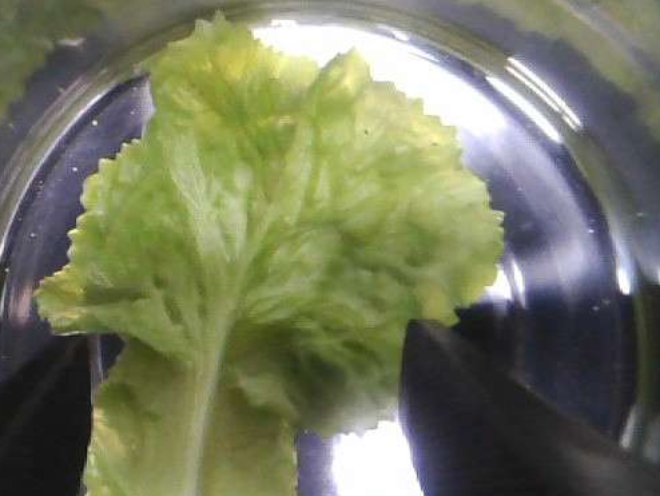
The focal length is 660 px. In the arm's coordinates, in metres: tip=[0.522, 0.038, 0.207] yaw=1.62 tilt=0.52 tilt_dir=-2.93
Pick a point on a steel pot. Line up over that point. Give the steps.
Steel pot: pixel (632, 112)
Going straight down, the gripper lands at: (246, 363)
Error right in the image ≈ 0.079 m
Error up in the image ≈ 0.051 m
Image right, in the arm's axes = (cos(yaw), sin(yaw)) = (cos(1.62), sin(1.62)) = (-0.049, 0.999)
Image up, in the arm's axes = (-sin(yaw), cos(yaw)) = (-0.999, -0.049)
Move = error right × image right + error up × image up = 0.079 × (-0.049, 0.999) + 0.051 × (-0.999, -0.049) = (-0.055, 0.076) m
Target = tip + move = (0.522, 0.038) + (-0.055, 0.076) = (0.467, 0.114) m
Distance to move = √((-0.055)² + 0.076²) = 0.094 m
Lined up before the move (within 0.02 m)? 0.094 ≥ 0.02, so no
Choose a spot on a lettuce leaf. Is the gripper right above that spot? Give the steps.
Lettuce leaf: pixel (271, 219)
Going straight down, the gripper lands at: (246, 363)
Error right in the image ≈ 0.005 m
Error up in the image ≈ 0.028 m
Image right, in the arm's axes = (cos(yaw), sin(yaw)) = (cos(1.62), sin(1.62)) = (-0.049, 0.999)
Image up, in the arm's axes = (-sin(yaw), cos(yaw)) = (-0.999, -0.049)
Move = error right × image right + error up × image up = 0.005 × (-0.049, 0.999) + 0.028 × (-0.999, -0.049) = (-0.028, 0.004) m
Target = tip + move = (0.522, 0.038) + (-0.028, 0.004) = (0.494, 0.042) m
Distance to move = √((-0.028)² + 0.004²) = 0.028 m
Lined up (within 0.02 m)? 0.028 ≥ 0.02, so no
